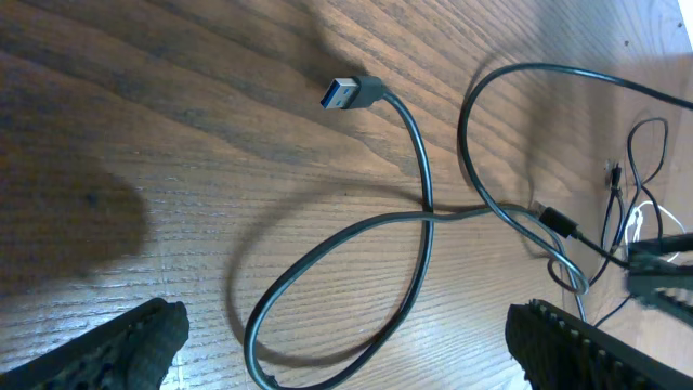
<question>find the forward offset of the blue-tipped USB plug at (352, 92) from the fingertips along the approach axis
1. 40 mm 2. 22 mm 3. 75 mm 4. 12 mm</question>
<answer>3</answer>
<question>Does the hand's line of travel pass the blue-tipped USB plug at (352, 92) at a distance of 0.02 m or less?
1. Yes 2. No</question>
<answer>2</answer>
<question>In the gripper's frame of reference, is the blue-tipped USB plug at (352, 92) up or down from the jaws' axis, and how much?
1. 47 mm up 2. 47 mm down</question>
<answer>1</answer>
